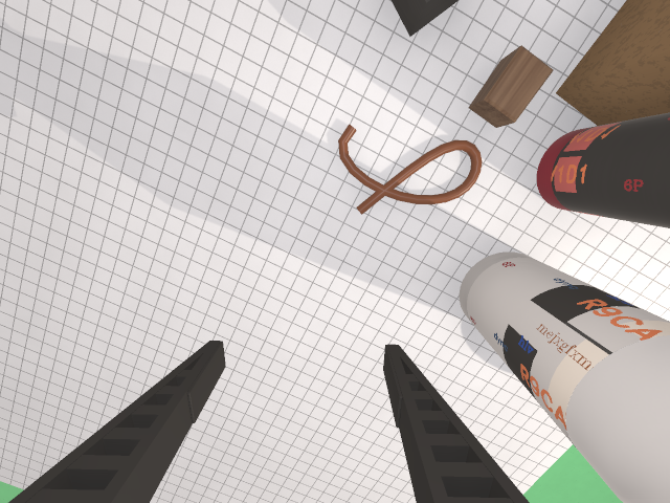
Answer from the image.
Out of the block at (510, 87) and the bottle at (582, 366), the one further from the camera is the block.
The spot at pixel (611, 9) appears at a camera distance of 17.1 centimeters.
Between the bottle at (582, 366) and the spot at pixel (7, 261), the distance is 39.1 centimeters.
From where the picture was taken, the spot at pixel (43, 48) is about 18.8 centimeters away.
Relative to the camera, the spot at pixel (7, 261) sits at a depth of 23.2 centimeters.
